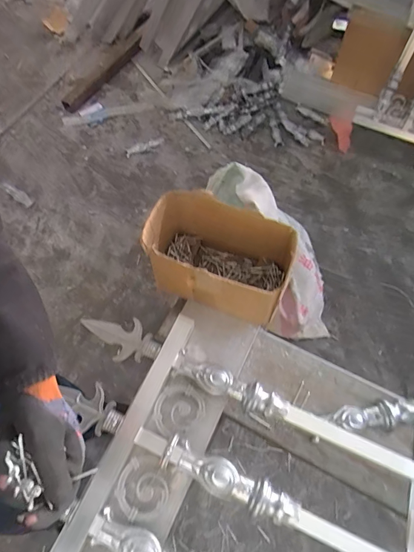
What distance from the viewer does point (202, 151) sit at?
68.21 inches

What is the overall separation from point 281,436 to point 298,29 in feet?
6.344

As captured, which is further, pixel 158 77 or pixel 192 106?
pixel 158 77

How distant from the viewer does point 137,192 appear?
5.506 ft

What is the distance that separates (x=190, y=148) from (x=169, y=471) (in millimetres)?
1465

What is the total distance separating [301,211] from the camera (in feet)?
5.200

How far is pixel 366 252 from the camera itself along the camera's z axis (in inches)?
59.29

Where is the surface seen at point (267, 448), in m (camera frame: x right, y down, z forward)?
(0.196, 0.556, 1.179)

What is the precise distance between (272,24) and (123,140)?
1.003 m

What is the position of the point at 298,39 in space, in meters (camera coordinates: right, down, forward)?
(0.444, -1.144, 1.861)

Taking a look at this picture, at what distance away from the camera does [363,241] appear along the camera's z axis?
1.518 meters

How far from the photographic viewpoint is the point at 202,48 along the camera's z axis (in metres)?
2.094

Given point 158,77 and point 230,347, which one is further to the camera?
point 158,77

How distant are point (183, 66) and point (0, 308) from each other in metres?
1.914

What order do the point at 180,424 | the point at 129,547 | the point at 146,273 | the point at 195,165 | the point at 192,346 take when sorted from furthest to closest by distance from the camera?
the point at 195,165, the point at 146,273, the point at 192,346, the point at 180,424, the point at 129,547

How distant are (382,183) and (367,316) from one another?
678 mm

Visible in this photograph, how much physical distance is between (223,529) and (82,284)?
0.984m

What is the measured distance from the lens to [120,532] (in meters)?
0.522

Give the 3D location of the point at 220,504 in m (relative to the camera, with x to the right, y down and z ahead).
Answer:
(0.040, 0.701, 1.111)

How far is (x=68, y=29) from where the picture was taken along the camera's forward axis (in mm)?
2154

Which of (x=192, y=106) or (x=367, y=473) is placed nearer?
(x=367, y=473)

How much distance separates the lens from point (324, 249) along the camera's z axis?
1.525 m

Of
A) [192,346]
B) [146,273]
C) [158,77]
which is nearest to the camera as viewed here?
[192,346]
